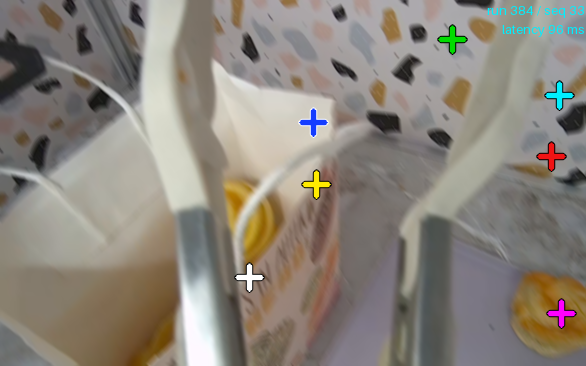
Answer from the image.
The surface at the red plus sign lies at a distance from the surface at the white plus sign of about 53.1 centimetres.
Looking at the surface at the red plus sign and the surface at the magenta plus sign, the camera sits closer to the surface at the magenta plus sign.
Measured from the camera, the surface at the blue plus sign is 28.2 centimetres away.
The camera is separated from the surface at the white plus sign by 20.1 centimetres.
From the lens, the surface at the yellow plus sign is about 24.7 centimetres away.
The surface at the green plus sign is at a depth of 51.5 centimetres.
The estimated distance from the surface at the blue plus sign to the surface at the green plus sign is 33.3 centimetres.
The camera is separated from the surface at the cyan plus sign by 48.6 centimetres.
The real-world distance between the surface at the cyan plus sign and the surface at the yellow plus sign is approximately 42.2 centimetres.
